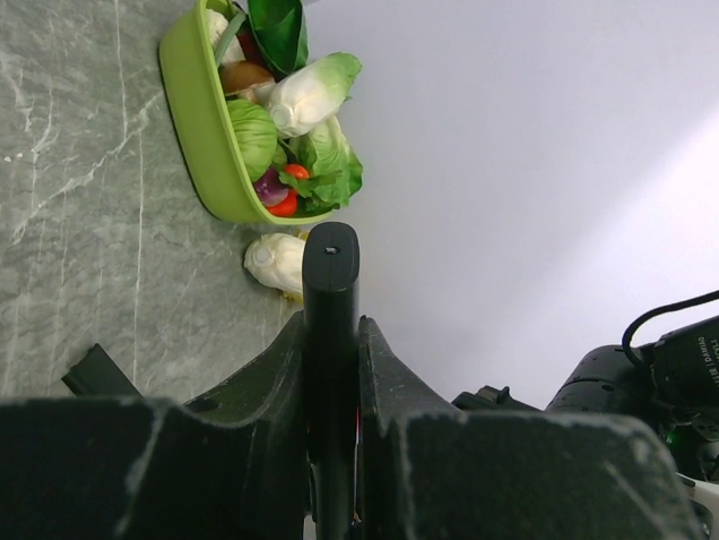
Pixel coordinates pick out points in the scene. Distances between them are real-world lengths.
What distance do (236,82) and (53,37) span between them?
7.39 inches

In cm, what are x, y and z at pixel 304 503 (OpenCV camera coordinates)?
(-1.3, 5.6, 10.6)

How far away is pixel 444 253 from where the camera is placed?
2.626 ft

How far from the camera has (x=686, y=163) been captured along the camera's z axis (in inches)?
27.65

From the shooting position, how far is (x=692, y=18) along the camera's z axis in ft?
2.25

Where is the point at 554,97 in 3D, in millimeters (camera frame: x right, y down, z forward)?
(327, -288, 739)

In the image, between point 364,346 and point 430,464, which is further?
point 364,346

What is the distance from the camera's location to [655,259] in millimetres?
723

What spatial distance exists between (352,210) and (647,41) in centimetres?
55.1

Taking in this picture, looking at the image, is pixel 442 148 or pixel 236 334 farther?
pixel 442 148

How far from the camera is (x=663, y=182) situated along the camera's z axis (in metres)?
0.71

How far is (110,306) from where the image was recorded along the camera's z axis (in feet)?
1.19

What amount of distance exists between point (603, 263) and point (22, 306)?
0.78 metres

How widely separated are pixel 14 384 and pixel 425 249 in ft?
2.10

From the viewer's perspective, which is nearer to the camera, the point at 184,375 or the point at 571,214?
the point at 184,375

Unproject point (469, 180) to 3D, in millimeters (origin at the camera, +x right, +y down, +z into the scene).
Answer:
(194, -157, 780)

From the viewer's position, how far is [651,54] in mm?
701

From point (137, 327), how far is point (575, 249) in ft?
2.22

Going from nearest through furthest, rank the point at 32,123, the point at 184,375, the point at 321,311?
the point at 321,311, the point at 32,123, the point at 184,375

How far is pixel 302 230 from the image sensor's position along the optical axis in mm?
707

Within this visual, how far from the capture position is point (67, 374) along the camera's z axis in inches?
12.16

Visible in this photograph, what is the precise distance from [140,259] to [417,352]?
0.55 meters

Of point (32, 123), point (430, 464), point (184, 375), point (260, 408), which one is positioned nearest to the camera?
point (430, 464)
